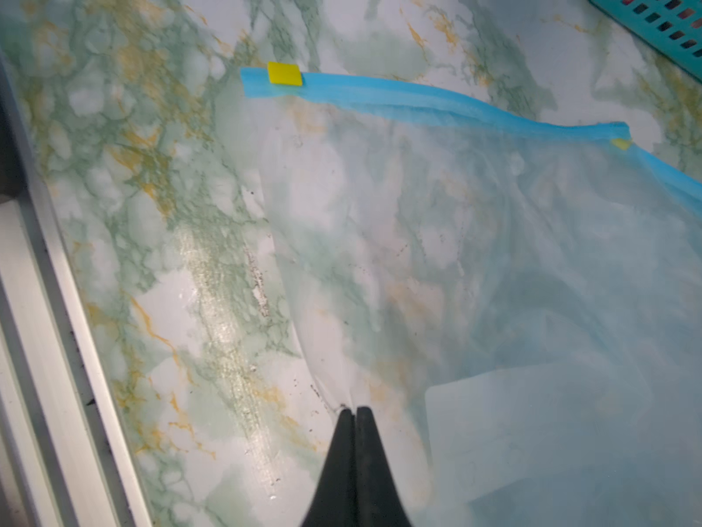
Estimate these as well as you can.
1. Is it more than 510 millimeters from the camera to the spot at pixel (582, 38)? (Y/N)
N
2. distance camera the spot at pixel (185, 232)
roughly 185 millimeters
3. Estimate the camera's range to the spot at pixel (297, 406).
roughly 192 millimeters
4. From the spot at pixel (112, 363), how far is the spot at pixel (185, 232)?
roughly 86 millimeters
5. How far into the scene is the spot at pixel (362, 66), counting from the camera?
roughly 204 millimeters
